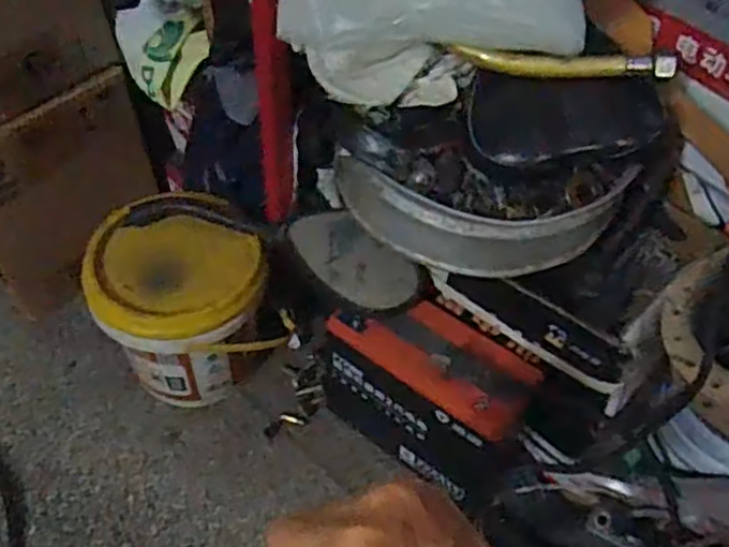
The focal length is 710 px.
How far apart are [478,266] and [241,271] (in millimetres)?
231

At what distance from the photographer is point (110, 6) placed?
697mm

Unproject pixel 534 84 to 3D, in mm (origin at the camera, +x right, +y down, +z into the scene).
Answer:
(126, -141, 537)

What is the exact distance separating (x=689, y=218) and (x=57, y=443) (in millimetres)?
671

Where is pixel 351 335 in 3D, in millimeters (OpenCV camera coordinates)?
(-12, 56, 637)

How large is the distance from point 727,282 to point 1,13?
674mm

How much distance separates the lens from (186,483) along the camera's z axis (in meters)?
0.704

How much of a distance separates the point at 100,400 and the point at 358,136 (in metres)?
0.436

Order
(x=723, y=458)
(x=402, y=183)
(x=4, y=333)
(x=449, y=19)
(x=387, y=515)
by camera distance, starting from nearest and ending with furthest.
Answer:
(x=387, y=515) < (x=449, y=19) < (x=402, y=183) < (x=723, y=458) < (x=4, y=333)

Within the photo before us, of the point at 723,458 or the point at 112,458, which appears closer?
the point at 723,458

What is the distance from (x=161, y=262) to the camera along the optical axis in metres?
0.677

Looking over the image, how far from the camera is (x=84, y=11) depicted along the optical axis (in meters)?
0.685

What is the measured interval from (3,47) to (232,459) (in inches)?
18.14

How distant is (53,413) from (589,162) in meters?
0.598

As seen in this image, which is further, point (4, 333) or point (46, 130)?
point (4, 333)

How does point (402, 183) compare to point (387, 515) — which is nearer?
point (387, 515)

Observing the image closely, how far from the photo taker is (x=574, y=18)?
0.517 m

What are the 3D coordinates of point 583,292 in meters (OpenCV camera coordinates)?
(0.188, 0.016, 0.621)

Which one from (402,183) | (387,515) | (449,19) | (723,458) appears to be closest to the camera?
(387,515)

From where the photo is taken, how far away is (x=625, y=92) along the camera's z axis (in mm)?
525

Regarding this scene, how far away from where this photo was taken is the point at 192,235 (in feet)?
2.286

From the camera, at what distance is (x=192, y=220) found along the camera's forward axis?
704 mm

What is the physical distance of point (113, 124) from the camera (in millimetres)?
751
